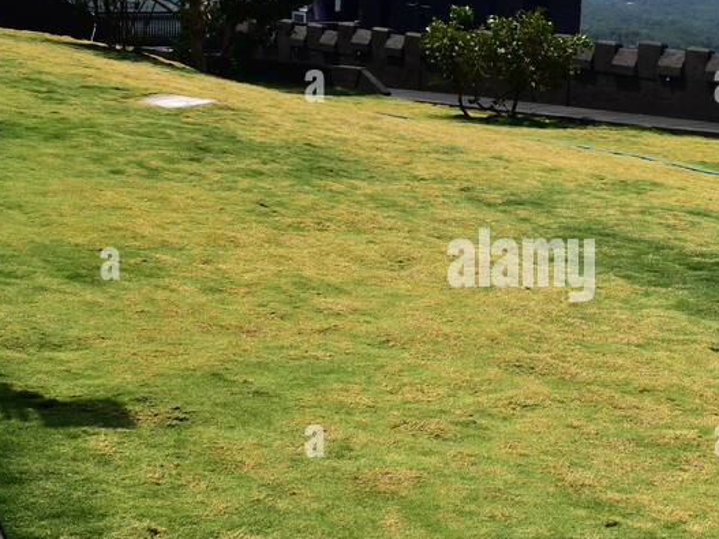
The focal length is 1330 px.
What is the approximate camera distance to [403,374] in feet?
27.0

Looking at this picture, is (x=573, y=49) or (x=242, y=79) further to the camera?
(x=242, y=79)

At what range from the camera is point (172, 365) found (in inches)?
319

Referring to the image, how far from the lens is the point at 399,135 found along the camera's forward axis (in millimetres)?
19127

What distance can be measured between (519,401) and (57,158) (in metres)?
7.53

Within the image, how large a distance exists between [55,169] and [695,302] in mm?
6448

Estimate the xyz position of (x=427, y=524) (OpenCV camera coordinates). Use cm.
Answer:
(31, 115, 600)

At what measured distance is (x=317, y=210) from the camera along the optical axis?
13.2m

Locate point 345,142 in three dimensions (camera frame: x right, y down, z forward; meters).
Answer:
(-0.16, -1.64, 17.55)

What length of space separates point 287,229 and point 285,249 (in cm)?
79

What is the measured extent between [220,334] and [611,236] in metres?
5.33

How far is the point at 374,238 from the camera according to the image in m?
12.2

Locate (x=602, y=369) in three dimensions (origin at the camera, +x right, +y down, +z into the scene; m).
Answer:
(1.58, 0.65, 8.55)

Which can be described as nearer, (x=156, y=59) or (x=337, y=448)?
(x=337, y=448)

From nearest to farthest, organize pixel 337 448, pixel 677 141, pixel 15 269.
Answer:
pixel 337 448 → pixel 15 269 → pixel 677 141

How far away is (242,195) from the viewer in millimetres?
13501

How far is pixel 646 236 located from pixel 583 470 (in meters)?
6.58

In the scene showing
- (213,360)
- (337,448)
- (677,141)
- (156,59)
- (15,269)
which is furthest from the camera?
(156,59)

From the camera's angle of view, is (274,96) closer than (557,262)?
No

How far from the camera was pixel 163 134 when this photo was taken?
1615cm

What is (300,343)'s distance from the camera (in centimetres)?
879

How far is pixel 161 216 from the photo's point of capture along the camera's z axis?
1212 cm

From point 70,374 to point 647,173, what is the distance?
11.3m
